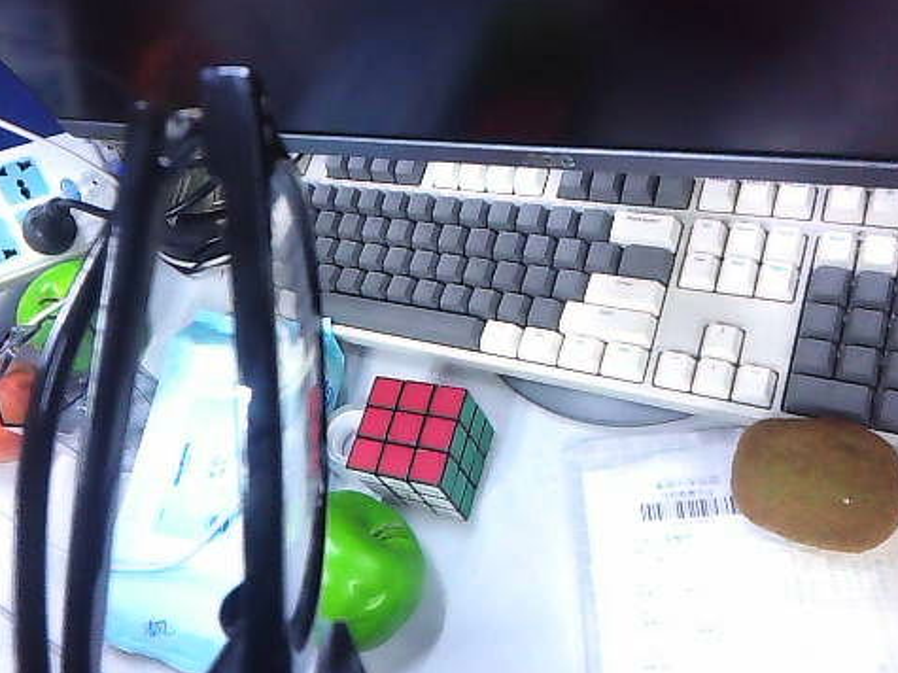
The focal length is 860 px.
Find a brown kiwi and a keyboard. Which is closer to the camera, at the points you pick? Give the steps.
Brown kiwi: at (819, 484), depth: about 37.3 cm
Keyboard: at (645, 284), depth: about 47.1 cm
Compare the depths: 37.3 < 47.1
Closer to the camera: brown kiwi
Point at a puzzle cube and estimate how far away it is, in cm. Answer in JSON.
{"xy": [418, 447], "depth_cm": 46.2}
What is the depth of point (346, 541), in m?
0.43
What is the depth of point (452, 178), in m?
0.55
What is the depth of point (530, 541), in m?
0.47
